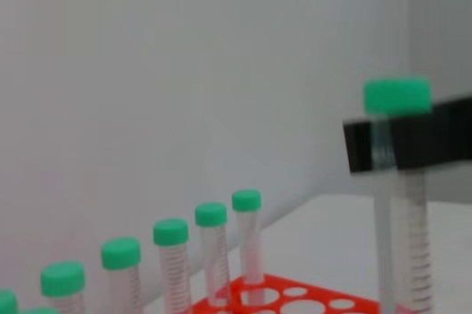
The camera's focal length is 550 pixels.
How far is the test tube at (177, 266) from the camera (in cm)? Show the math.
Actual size ≈ 2.1 cm
Edge pixels: (161, 267), (189, 266)
Size in pixels = sqrt((189 - 161)^2 + (267 - 266)^2) = 28 px
Distance from the camera = focal length * actual size / size in pixels = 550 * 2.1 / 28 = 41.2 cm
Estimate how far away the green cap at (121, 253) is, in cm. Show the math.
Actual size ≈ 2.5 cm
Edge pixels: (101, 253), (140, 253)
Size in pixels = 140 - 101 = 39 px
Distance from the camera = focal length * actual size / size in pixels = 550 * 2.5 / 39 = 35.3 cm
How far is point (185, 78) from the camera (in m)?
0.567
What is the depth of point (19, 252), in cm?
41.5
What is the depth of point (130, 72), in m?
0.507
